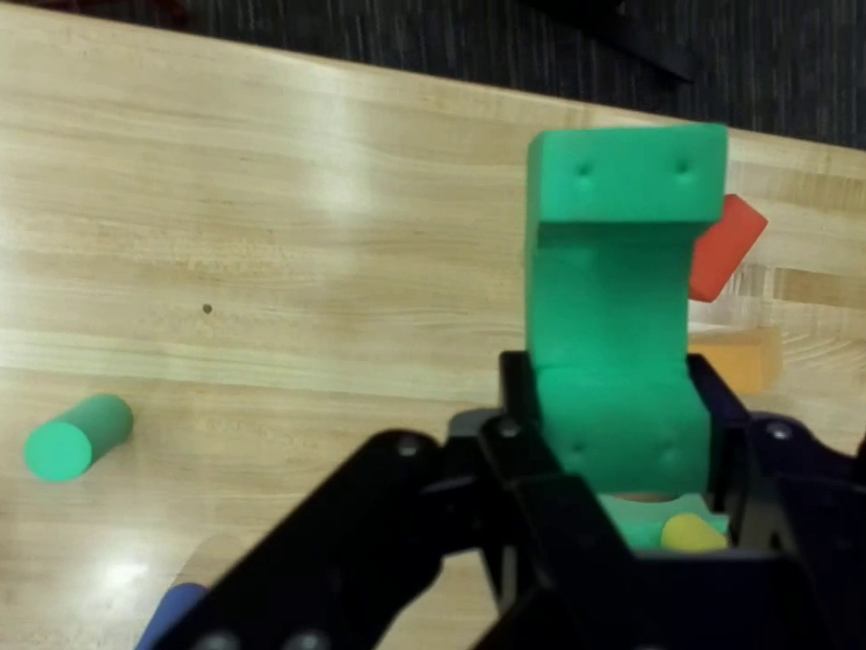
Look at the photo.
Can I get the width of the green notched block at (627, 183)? 3.7 cm
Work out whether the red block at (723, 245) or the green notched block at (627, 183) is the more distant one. the red block
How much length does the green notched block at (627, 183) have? 7.8 cm
